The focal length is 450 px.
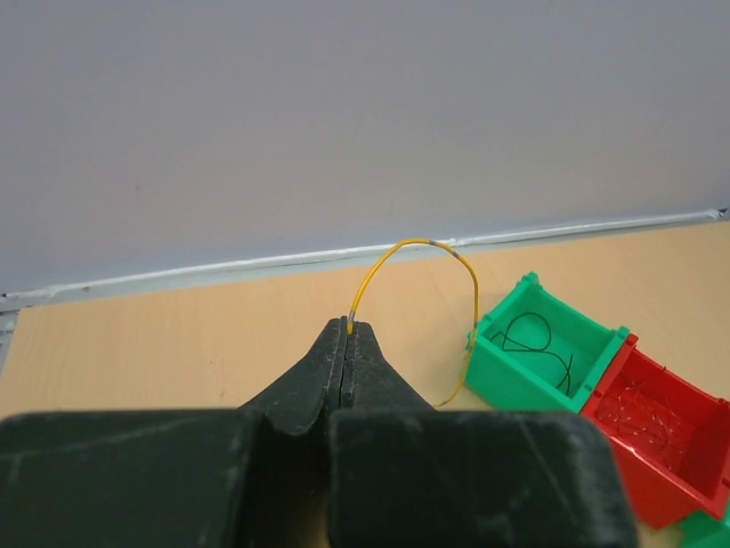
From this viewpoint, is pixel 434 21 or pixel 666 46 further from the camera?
pixel 666 46

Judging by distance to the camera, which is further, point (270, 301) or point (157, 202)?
point (270, 301)

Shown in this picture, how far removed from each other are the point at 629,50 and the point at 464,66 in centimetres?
20.4

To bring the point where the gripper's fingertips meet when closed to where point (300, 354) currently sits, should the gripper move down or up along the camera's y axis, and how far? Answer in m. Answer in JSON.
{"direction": "down", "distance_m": 0.068}

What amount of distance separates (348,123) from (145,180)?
0.746 ft

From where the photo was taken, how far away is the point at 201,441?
0.033 meters

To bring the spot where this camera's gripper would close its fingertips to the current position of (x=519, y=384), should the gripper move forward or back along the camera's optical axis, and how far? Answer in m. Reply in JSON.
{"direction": "forward", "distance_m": 0.278}

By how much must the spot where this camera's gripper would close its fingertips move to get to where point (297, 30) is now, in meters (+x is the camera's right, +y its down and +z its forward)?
(-0.059, -0.243, 0.252)

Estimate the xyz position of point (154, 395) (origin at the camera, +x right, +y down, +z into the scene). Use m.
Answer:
(-0.220, 0.118, 0.456)

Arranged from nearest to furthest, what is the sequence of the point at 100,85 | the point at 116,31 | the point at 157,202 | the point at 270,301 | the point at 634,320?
the point at 116,31, the point at 100,85, the point at 157,202, the point at 270,301, the point at 634,320

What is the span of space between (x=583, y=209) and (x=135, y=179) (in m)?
0.637

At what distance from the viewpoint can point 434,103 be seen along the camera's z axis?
0.496m

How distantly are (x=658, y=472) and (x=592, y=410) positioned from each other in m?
0.067

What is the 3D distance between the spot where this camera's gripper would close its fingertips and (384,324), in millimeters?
402

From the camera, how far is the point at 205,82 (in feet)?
1.366

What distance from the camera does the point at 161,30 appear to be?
0.374 metres

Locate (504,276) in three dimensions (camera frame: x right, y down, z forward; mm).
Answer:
(192, -5, 627)

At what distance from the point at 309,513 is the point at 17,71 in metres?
0.467

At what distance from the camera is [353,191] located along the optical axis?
562 mm

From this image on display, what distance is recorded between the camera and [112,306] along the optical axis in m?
0.525

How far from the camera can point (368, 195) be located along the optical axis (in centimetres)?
57.4

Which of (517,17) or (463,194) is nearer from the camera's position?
(517,17)

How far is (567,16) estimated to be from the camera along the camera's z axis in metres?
0.457

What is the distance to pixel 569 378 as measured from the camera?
0.496 meters

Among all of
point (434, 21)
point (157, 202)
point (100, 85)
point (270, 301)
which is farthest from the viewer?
point (270, 301)

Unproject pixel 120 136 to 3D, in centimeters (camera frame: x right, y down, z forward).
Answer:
(-24.3, -14.1, 43.3)

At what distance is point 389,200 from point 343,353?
0.494m
